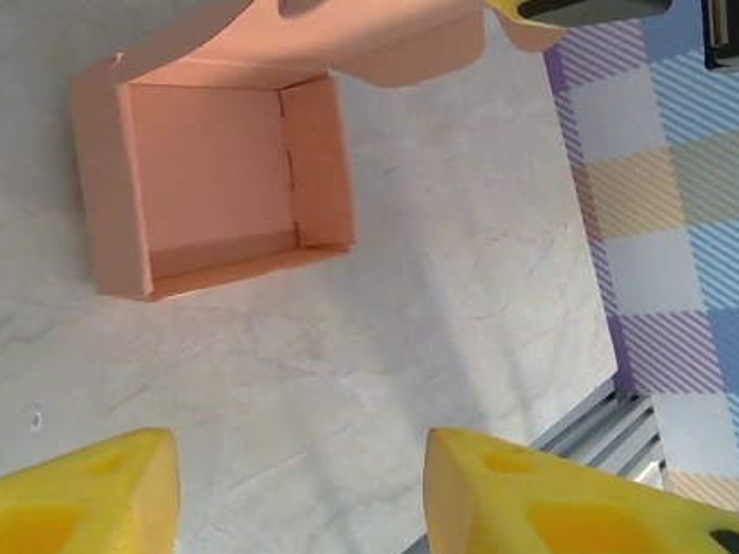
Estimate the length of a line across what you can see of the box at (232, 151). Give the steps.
True size ~ 20.3 cm
Opposite edges: (87, 231), (481, 17)
Size in the image = sqrt((481 - 87)**2 + (231 - 17)**2) = 448 px
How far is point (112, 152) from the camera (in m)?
0.29
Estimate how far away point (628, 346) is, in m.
0.76
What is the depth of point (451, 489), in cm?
7.9
